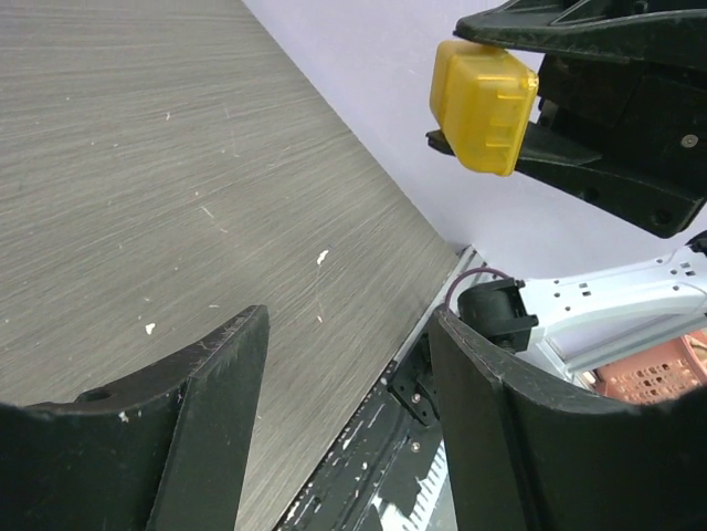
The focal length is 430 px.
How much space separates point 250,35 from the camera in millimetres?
719

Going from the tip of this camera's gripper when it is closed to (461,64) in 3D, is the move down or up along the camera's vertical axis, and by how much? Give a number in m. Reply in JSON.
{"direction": "up", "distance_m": 0.093}

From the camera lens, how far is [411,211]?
751mm

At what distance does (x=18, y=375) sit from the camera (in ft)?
0.965

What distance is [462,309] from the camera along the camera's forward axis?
506 mm

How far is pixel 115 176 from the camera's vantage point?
1.384ft

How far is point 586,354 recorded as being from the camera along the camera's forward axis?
2.585 feet

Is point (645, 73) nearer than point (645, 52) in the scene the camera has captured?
No

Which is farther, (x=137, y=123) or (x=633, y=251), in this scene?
(x=633, y=251)

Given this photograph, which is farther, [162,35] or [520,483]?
[162,35]

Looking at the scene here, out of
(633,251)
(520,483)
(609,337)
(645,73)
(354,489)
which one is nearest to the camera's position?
(520,483)

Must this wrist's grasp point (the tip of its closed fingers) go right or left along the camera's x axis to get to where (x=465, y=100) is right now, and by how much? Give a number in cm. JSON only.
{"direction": "right", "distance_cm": 4.3}

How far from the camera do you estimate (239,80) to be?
2.084ft

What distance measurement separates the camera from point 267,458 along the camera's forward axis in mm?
372

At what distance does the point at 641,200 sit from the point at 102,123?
47.9 cm

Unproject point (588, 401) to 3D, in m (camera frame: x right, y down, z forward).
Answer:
(0.039, 0.022, 0.071)

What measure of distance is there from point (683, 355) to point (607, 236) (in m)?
0.272

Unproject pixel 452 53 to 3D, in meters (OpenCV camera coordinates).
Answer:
(0.039, -0.084, 0.168)

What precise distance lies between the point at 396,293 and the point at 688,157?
0.431m

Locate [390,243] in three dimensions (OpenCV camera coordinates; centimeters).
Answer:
(5.6, -3.6, 65.8)

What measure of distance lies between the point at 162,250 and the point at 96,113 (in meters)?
0.170

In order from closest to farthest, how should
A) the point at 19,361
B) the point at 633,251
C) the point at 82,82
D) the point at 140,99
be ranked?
1. the point at 19,361
2. the point at 82,82
3. the point at 140,99
4. the point at 633,251

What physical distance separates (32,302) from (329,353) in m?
0.273

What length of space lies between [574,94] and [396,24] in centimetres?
58.1

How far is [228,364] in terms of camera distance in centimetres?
9.9

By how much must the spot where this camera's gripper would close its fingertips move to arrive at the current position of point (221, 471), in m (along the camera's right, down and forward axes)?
(-0.027, 0.028, -0.054)

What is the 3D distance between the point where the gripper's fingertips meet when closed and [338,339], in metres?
0.351
